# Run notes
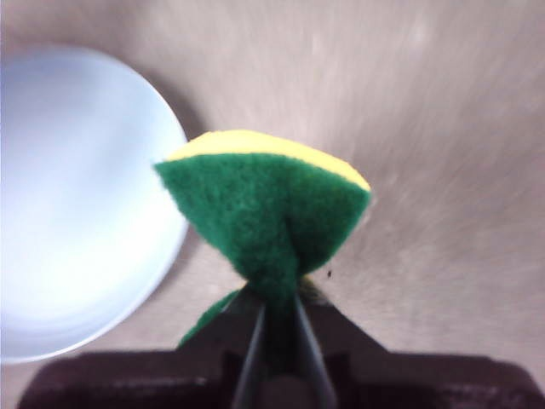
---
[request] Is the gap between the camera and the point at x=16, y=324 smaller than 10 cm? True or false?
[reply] False
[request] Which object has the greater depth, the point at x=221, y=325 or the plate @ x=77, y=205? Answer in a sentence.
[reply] In this photo, of the point at x=221, y=325 and the plate @ x=77, y=205, the more distant one is the plate @ x=77, y=205.
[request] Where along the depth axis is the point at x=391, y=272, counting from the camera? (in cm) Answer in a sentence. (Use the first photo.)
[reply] Looking through the camera, the point at x=391, y=272 is about 24.9 cm away.
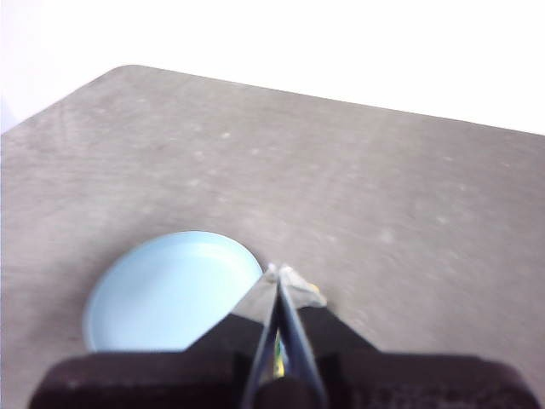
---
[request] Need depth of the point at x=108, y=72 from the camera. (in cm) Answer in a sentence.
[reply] The camera sees the point at x=108, y=72 at a depth of 96.6 cm.
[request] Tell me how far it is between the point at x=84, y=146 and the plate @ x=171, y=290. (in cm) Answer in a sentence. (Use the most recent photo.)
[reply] The direct distance between the point at x=84, y=146 and the plate @ x=171, y=290 works out to 40.3 cm.
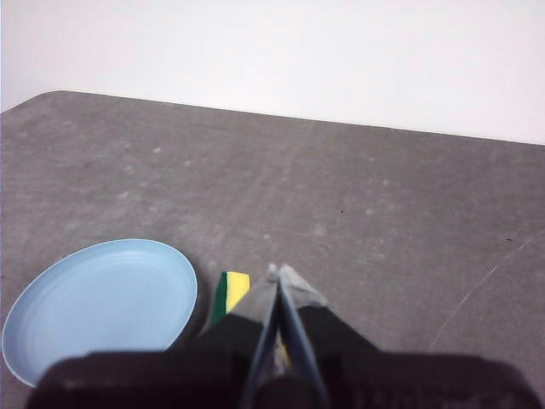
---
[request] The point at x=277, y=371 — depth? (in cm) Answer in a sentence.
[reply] The image puts the point at x=277, y=371 at a depth of 11.4 cm.
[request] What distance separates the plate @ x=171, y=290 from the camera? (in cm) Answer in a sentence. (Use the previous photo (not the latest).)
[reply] The camera depth at the plate @ x=171, y=290 is 47.7 cm.
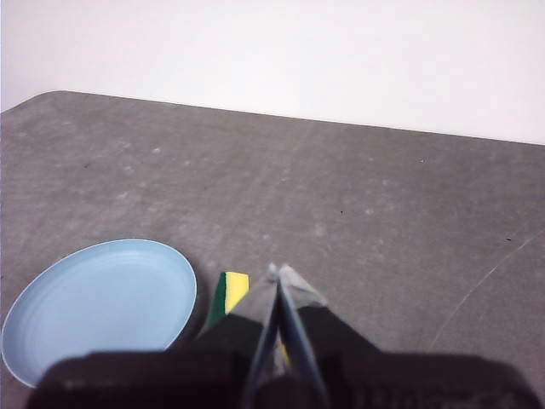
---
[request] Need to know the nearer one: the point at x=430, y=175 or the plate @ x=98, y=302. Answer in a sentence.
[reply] Between the point at x=430, y=175 and the plate @ x=98, y=302, the lens is nearest to the plate @ x=98, y=302.
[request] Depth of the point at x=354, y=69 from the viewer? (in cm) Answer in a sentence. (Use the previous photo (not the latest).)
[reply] The point at x=354, y=69 lies at roughly 74.3 cm from the camera.
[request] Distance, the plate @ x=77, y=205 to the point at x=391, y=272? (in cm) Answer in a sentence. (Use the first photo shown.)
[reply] The actual distance between the plate @ x=77, y=205 and the point at x=391, y=272 is close to 21.6 cm.
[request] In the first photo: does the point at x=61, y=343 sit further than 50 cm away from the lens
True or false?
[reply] False
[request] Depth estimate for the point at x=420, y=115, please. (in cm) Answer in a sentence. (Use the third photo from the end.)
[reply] The camera depth at the point at x=420, y=115 is 75.1 cm.
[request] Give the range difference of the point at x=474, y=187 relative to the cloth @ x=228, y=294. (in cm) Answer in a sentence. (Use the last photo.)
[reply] How much farther the point at x=474, y=187 is than the cloth @ x=228, y=294 from the camera: 23.8 cm.
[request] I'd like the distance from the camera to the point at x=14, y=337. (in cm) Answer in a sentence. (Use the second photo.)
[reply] The estimated depth of the point at x=14, y=337 from the camera is 44.6 cm.
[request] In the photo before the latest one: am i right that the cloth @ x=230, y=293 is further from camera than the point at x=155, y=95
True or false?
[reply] False
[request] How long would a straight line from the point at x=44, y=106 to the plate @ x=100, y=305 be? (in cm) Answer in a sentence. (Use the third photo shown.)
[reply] The vector from the point at x=44, y=106 to the plate @ x=100, y=305 has a length of 66.9 cm.
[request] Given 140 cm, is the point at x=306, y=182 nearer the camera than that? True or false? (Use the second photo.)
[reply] True
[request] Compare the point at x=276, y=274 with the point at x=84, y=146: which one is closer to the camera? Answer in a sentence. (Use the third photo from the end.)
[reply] Between the point at x=276, y=274 and the point at x=84, y=146, the one more in the foreground is the point at x=276, y=274.
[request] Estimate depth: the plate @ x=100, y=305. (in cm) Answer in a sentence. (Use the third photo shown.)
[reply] From the lens, the plate @ x=100, y=305 is about 44.6 cm away.
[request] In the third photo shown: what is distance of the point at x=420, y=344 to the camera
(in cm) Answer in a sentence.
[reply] The distance from the camera to the point at x=420, y=344 is 40.5 cm.
